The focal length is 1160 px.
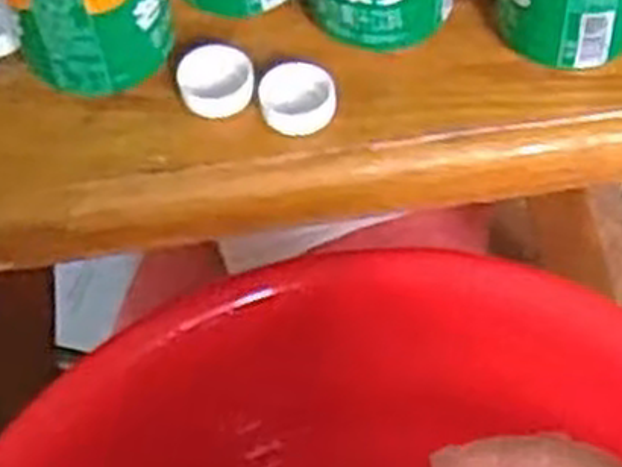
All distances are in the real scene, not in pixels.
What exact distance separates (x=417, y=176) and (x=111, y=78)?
138 millimetres

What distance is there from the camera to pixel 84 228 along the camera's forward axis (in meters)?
0.503

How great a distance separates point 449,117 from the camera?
508 mm

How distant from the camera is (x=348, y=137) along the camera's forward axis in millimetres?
505

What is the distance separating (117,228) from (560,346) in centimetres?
20.2

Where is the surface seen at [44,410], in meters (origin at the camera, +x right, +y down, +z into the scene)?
(-0.111, 0.074, 0.516)

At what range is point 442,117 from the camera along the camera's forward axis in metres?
0.508

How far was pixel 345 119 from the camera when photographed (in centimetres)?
50.7

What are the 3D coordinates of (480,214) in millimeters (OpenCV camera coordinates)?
(130, -15, 886)

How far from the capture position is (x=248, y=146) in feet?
1.661

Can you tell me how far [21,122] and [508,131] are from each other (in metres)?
0.212

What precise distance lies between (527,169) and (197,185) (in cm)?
14.4

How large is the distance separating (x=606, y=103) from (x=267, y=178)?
15.4 centimetres

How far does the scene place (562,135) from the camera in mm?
504

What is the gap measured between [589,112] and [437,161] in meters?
0.072

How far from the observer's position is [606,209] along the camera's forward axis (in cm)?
70.2

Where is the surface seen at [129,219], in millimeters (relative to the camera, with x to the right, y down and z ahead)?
(-76, -7, 503)

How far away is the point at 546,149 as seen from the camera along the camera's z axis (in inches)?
19.81
